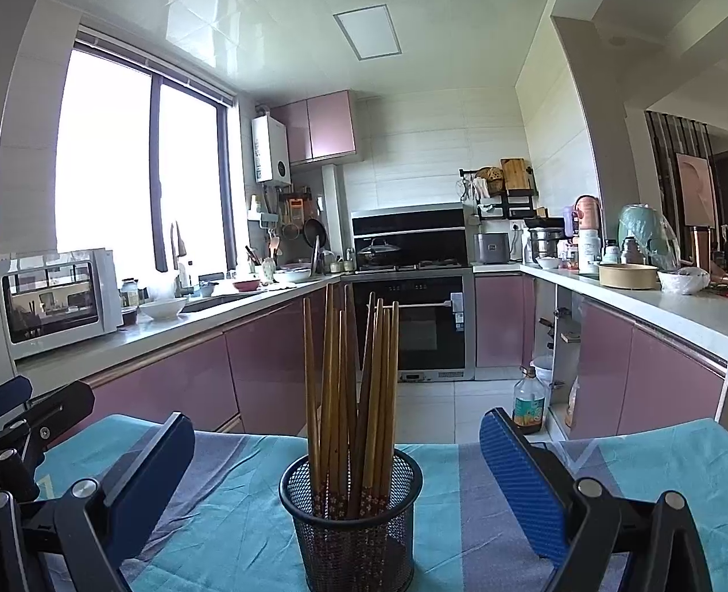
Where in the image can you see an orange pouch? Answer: I don't see an orange pouch.
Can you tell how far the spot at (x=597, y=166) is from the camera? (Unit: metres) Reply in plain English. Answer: Somewhere near 1.35 m.
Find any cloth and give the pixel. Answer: (x=230, y=569)
